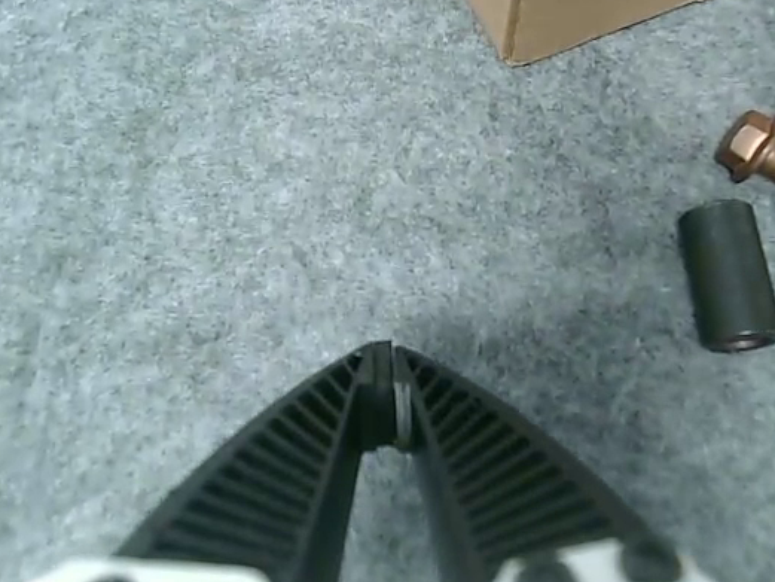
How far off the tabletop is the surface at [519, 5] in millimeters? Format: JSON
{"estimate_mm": 26}
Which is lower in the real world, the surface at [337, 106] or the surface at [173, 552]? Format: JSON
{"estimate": "surface at [337, 106]"}
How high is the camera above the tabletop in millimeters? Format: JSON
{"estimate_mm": 164}
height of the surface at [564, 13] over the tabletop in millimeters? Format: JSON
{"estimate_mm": 18}
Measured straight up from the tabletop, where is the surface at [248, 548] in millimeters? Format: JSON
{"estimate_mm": 80}
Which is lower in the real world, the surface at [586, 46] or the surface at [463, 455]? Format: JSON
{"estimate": "surface at [586, 46]"}
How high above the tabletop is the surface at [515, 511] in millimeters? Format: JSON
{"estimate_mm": 75}
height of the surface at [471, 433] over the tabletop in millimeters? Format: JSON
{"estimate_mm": 61}
